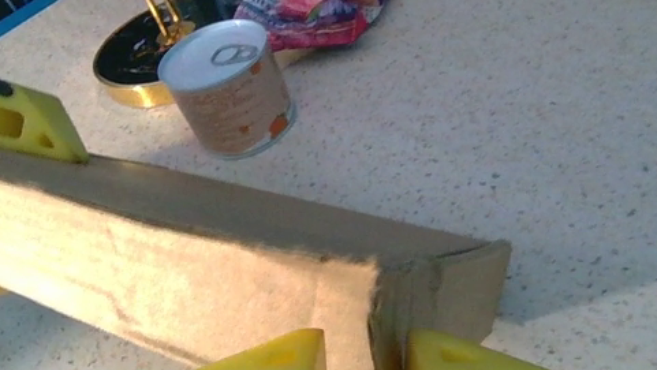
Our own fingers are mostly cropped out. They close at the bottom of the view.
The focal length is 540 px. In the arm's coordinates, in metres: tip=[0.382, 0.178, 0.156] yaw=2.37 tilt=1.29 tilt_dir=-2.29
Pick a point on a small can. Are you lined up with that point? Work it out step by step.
Small can: pixel (223, 78)
Spot straight below the gripper: (365, 356)
Offset right in the image ~ -0.100 m
Offset up in the image ~ 0.226 m
Image right, in the arm's axes = (cos(yaw), sin(yaw)) = (cos(2.37), sin(2.37)) = (-0.717, 0.697)
Image up, in the arm's axes = (-sin(yaw), cos(yaw)) = (-0.697, -0.717)
Move = offset right * image right + offset up * image up = -0.100 * (-0.717, 0.697) + 0.226 * (-0.697, -0.717) = (-0.086, -0.232) m
Target = tip + move = (0.382, 0.178) + (-0.086, -0.232) = (0.296, -0.054) m
Length of the move = sqrt((-0.086)**2 + (-0.232)**2) = 0.247 m
Lined up (within 0.02 m)? 0.247 >= 0.02, so no
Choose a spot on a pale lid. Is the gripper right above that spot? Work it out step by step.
Pale lid: pixel (216, 51)
Spot straight below the gripper: (365, 356)
Offset right in the image ~ -0.112 m
Offset up in the image ~ 0.261 m
Image right, in the arm's axes = (cos(yaw), sin(yaw)) = (cos(2.37), sin(2.37)) = (-0.717, 0.697)
Image up, in the arm's axes = (-sin(yaw), cos(yaw)) = (-0.697, -0.717)
Move = offset right * image right + offset up * image up = -0.112 * (-0.717, 0.697) + 0.261 * (-0.697, -0.717) = (-0.102, -0.265) m
Target = tip + move = (0.382, 0.178) + (-0.102, -0.265) = (0.280, -0.087) m
Length of the move = sqrt((-0.102)**2 + (-0.265)**2) = 0.284 m
Lined up (within 0.02 m)? 0.284 >= 0.02, so no
